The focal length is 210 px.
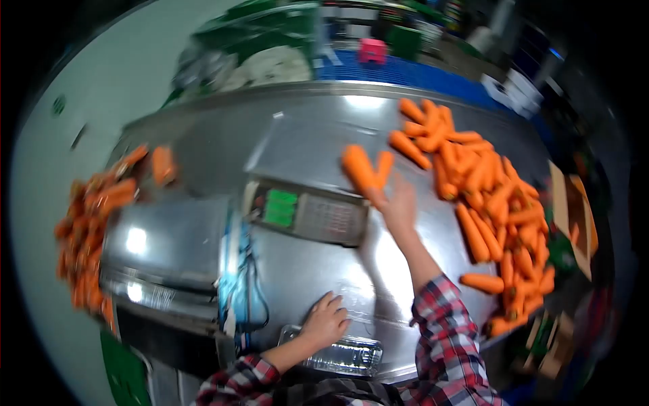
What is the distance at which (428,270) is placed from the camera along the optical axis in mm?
331

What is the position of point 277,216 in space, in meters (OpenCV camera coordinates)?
(-0.133, 0.035, 0.532)

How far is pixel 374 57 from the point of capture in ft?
6.566

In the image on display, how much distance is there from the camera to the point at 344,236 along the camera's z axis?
1.707 ft

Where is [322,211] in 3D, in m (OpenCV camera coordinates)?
(-0.016, 0.019, 0.515)

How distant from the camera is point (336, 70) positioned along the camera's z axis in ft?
6.486

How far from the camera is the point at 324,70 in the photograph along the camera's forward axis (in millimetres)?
1817

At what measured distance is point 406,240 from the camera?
367 millimetres

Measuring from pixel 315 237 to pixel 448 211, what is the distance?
0.444 meters

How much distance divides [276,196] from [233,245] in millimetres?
172

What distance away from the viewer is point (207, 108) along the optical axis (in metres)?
1.290

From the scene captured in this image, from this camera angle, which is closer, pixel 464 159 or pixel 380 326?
pixel 380 326

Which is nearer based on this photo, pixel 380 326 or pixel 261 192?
pixel 380 326

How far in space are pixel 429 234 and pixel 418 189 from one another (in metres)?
0.159

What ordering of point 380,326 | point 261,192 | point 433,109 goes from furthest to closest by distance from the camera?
point 433,109, point 261,192, point 380,326

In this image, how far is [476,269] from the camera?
51.1 centimetres

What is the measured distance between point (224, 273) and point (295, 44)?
2.035 meters

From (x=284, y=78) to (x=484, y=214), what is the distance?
5.458 feet

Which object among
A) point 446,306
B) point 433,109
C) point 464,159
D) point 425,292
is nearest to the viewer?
point 446,306

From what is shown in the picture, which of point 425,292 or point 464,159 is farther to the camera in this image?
point 464,159

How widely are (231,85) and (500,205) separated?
1.912 metres

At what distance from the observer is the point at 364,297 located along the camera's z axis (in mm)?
472

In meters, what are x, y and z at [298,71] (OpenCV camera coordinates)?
(-0.258, -1.139, 1.534)
